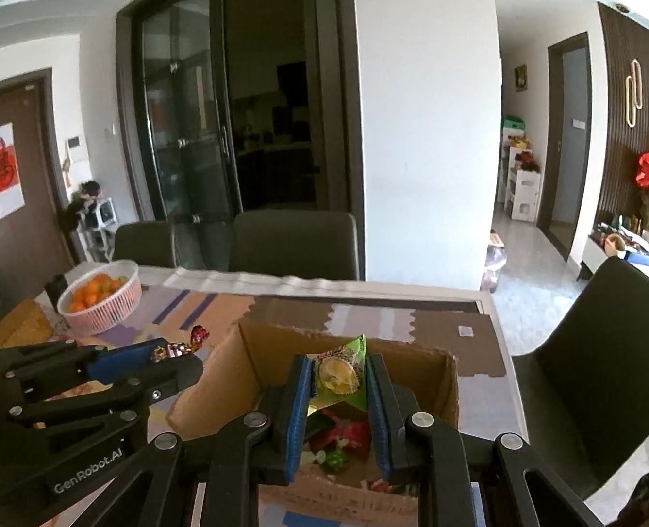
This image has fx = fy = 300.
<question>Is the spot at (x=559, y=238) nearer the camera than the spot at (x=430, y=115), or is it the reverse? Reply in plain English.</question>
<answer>The spot at (x=430, y=115), by the look of it.</answer>
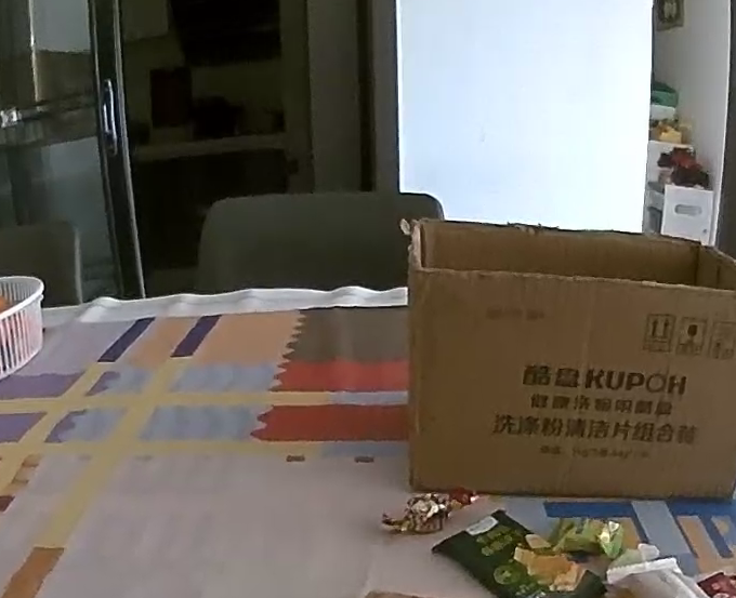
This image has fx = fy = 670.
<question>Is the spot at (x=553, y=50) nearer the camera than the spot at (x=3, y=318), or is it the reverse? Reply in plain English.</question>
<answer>The spot at (x=3, y=318), by the look of it.</answer>
